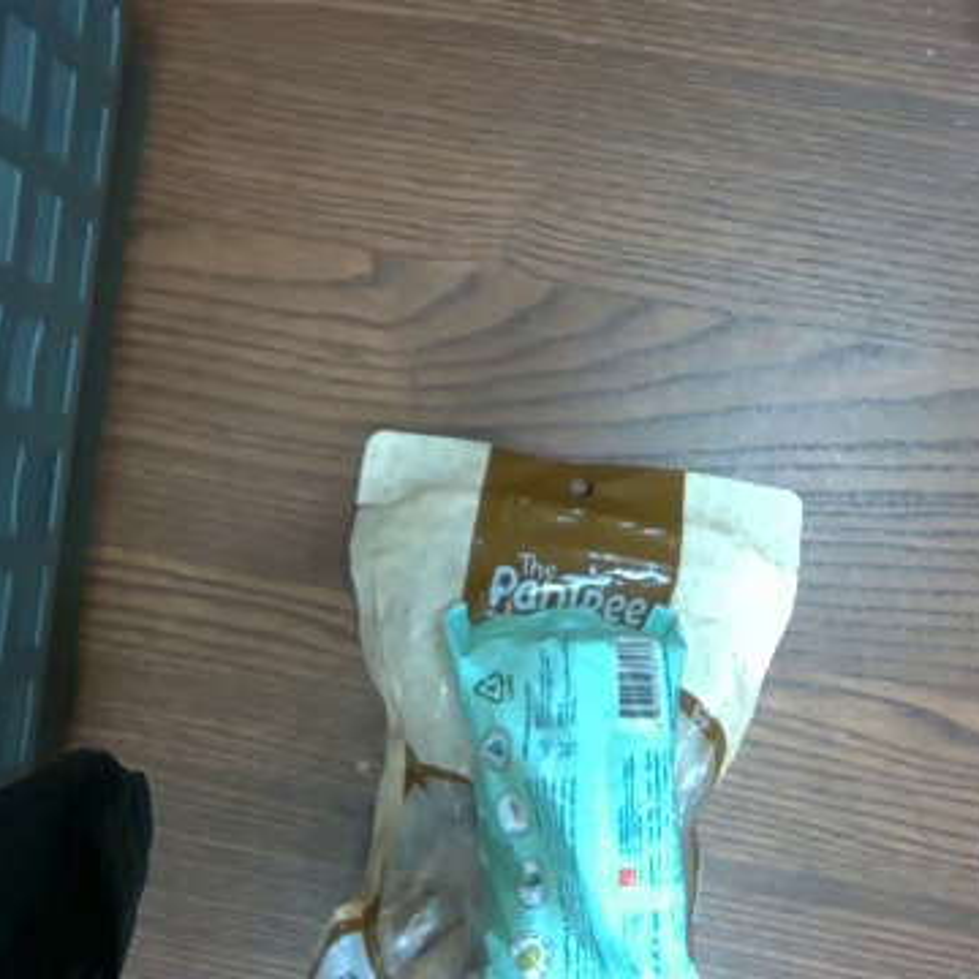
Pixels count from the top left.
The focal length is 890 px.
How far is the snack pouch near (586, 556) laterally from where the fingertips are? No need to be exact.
right 0.01m
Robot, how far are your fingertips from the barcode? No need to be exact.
0.18m
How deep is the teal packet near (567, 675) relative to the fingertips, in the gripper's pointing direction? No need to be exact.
0.14m
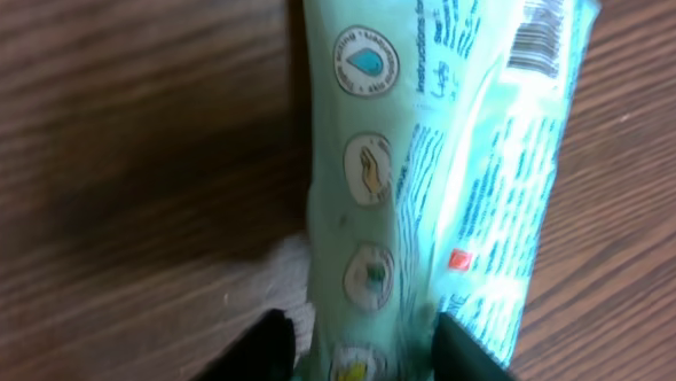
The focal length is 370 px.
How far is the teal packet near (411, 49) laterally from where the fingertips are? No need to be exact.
right 0.01m
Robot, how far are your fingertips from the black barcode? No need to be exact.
0.08m
